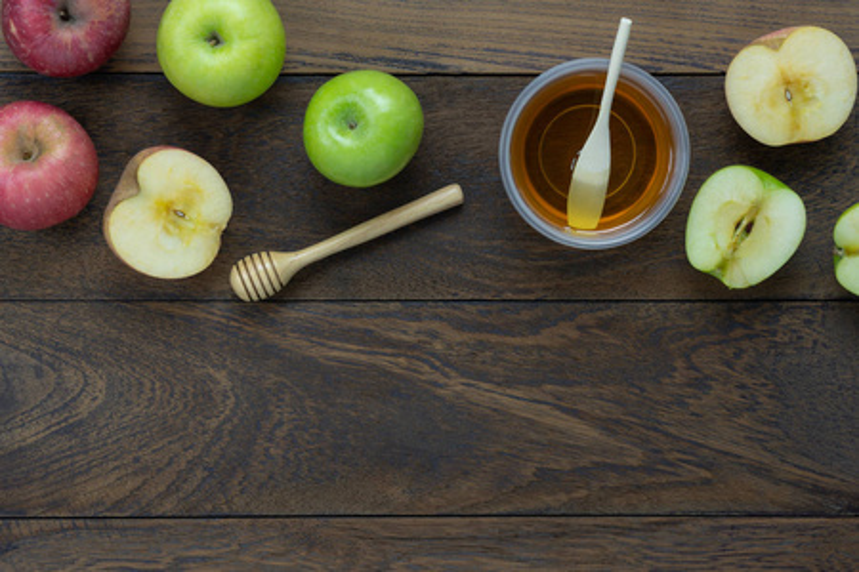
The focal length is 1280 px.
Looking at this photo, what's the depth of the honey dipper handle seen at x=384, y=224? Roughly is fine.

79cm

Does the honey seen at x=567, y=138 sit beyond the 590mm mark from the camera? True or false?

True

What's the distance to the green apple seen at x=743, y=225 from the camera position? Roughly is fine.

78cm

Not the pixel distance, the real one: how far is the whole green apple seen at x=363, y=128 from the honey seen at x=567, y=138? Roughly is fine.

13cm

